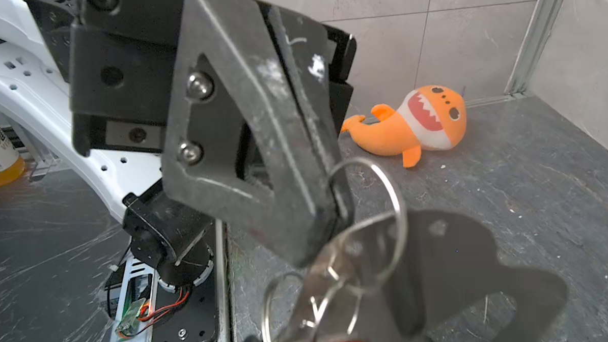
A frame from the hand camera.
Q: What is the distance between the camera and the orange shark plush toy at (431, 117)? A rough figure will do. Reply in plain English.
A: Its depth is about 59 centimeters.
